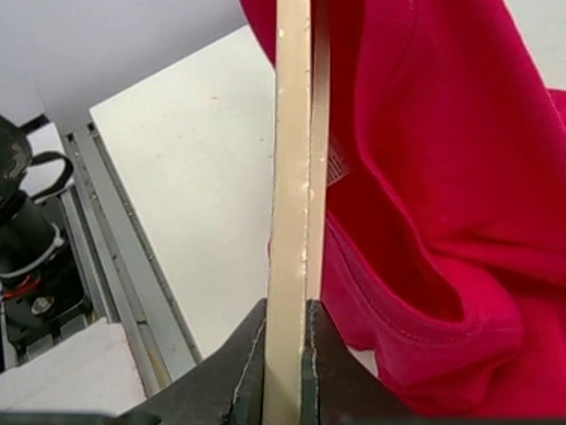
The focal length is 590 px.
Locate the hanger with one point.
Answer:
(293, 102)

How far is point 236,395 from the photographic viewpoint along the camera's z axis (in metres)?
0.086

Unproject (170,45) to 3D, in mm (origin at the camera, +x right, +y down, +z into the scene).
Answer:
(-155, -230, 837)

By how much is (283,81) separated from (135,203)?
47.9 centimetres

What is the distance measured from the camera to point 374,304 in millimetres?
231

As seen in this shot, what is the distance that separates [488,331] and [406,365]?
0.040 metres

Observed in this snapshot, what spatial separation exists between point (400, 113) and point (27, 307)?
39.6cm

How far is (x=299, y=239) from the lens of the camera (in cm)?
10.8

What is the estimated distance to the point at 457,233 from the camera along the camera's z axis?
25.9 cm

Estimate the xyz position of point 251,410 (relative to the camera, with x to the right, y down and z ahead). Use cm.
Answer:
(-0.5, 3.2, 9.3)

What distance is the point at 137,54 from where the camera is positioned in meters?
0.824

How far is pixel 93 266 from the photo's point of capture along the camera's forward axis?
0.529 metres

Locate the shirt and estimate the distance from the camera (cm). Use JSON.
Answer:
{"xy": [467, 179], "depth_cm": 24.4}

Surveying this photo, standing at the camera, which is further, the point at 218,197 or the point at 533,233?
the point at 218,197

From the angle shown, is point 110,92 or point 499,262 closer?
point 499,262

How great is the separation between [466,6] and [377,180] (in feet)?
0.218

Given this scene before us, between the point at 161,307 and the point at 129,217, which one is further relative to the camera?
the point at 129,217

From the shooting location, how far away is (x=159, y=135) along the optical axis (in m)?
0.668

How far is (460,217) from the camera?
25.4 cm
